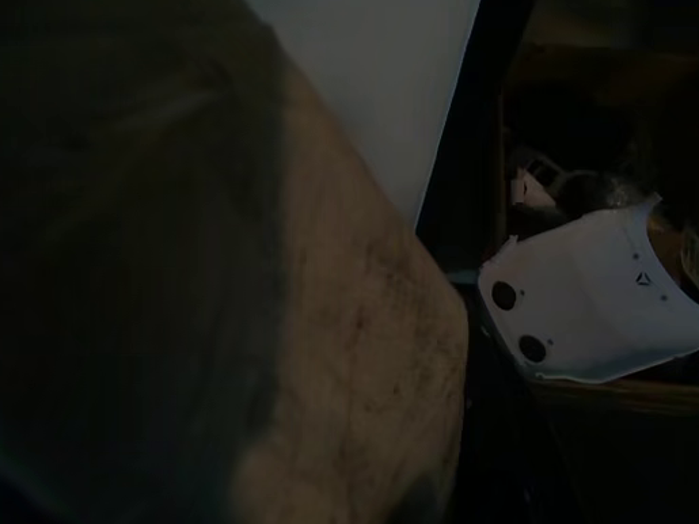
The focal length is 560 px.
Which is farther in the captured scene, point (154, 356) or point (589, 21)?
point (589, 21)

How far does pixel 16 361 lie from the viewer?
2.60 inches

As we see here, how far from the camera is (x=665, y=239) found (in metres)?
0.504

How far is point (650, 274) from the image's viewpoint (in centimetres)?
49.5

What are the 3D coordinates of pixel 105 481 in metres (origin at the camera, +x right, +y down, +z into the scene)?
(-0.030, 0.027, 0.068)

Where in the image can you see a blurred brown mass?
(322, 368)

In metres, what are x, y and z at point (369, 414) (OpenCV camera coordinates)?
(0.002, 0.018, 0.066)

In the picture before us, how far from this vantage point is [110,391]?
6.9cm

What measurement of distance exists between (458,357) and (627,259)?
494mm

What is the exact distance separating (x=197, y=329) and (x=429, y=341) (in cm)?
3.1

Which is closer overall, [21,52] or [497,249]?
[21,52]

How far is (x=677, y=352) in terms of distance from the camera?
0.453 metres

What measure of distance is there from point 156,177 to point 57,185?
12mm

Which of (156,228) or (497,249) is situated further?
(497,249)

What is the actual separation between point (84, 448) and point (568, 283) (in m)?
0.466

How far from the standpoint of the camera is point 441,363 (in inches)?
2.65

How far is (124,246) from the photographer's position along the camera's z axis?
0.238ft

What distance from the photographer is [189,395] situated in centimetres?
7.3
